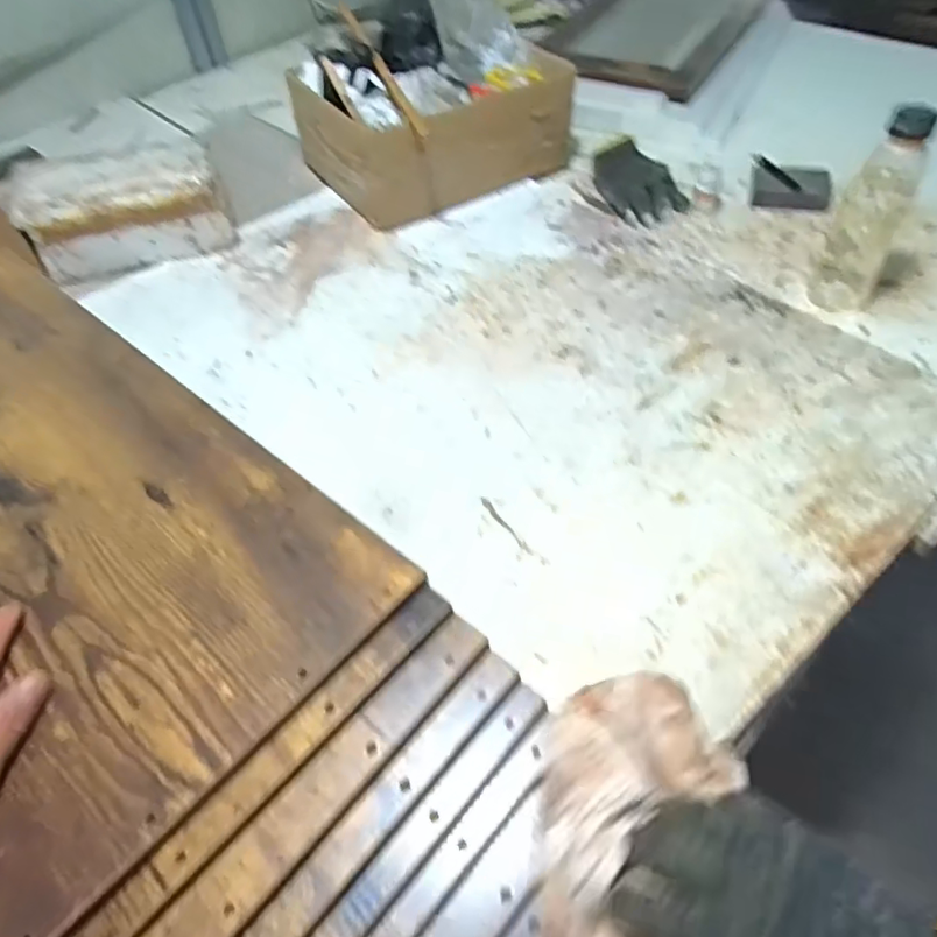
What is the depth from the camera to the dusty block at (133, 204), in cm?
83.1
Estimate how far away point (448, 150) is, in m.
0.849
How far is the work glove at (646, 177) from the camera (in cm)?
90.6
